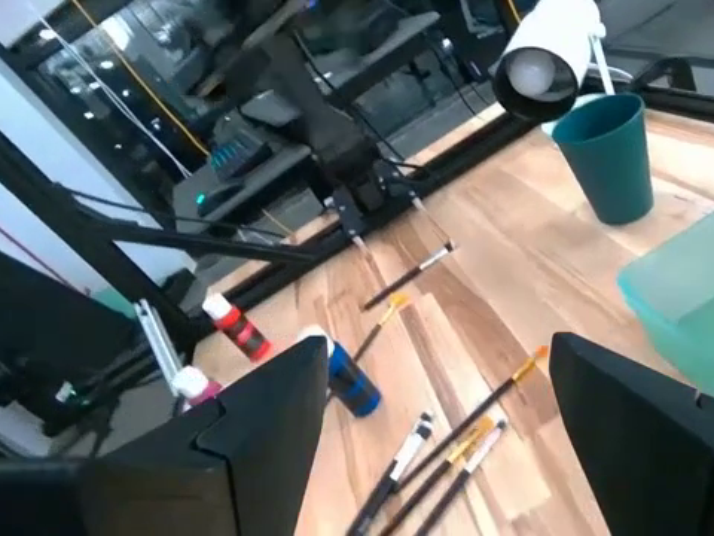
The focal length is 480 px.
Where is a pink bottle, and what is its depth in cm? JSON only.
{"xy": [195, 387], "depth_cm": 47.9}
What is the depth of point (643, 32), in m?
3.097
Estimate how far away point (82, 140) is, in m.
3.244
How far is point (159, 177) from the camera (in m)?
3.448
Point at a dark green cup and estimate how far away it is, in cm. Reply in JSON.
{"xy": [598, 161], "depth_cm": 43.2}
